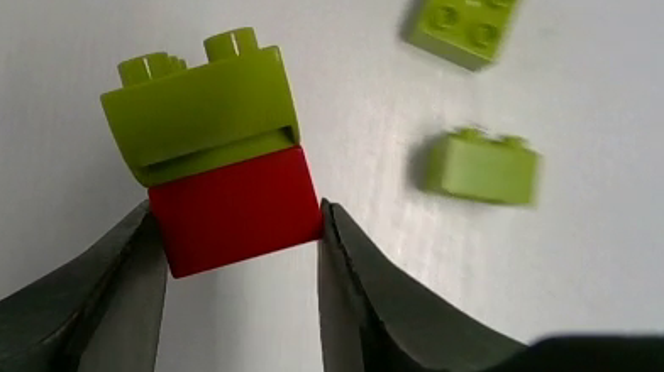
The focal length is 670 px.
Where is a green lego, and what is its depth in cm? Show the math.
Location: (182, 119)
Opposite edges: (113, 131), (287, 81)
Apparent size = sqrt((287 - 113)^2 + (131 - 81)^2) = 181 px
True size: about 3.4 cm
Depth = focal length * true size / apparent size = 670 * 3.4 / 181 = 12.6 cm
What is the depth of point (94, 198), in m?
0.252
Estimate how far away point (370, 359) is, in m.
0.073
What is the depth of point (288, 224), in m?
0.131
